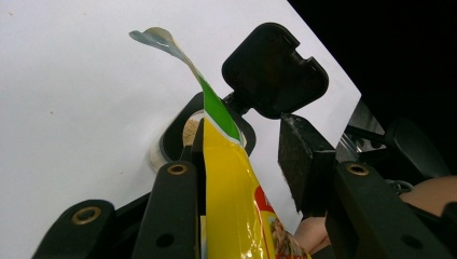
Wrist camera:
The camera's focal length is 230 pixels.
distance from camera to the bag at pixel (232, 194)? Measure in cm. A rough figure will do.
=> 7 cm
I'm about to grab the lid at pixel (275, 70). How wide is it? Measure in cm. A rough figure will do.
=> 7 cm
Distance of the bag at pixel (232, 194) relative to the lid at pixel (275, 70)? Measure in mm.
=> 134 mm
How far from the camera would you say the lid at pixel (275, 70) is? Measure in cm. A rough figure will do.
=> 19 cm
